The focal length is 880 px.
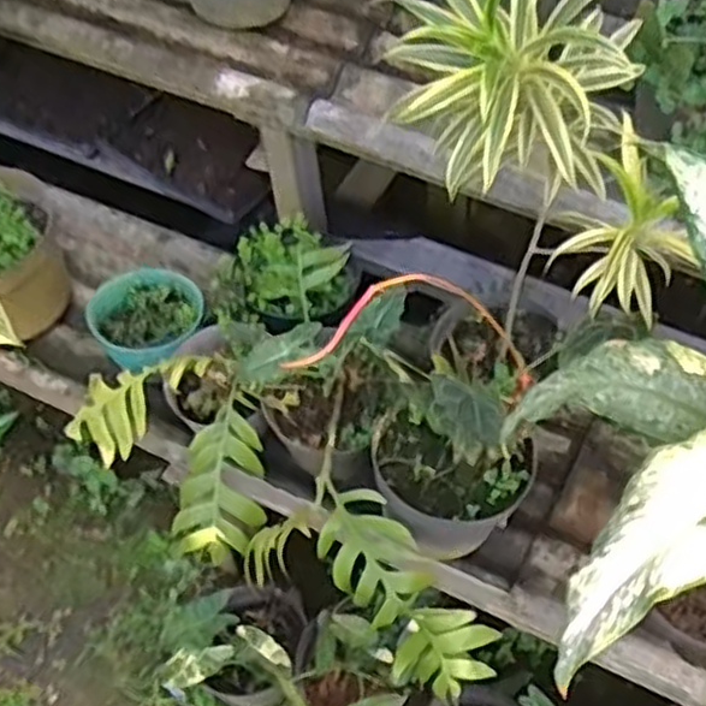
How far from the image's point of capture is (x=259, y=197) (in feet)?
4.723

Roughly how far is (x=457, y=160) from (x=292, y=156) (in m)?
0.465

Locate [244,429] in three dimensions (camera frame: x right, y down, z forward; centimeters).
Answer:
(-13.6, 10.6, 112.7)

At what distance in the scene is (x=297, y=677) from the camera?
1.273 m

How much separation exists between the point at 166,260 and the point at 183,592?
574mm

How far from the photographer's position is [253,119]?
47.97 inches

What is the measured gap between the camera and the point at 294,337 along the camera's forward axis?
102.0 centimetres

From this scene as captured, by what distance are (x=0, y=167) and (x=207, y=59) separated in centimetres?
50.4

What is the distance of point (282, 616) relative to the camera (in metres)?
1.403

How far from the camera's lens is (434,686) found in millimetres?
979

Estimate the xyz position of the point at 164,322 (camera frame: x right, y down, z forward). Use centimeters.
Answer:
(-26.1, -3.0, 127.3)

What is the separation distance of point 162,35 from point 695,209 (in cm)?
90.9

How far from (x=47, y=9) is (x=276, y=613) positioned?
938 millimetres

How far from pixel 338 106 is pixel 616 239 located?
462 mm

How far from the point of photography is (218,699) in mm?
1420

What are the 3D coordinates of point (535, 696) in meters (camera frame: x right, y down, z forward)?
(0.270, 0.508, 1.216)

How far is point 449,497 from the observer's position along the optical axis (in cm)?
100.4

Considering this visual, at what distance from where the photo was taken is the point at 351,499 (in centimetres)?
102.8
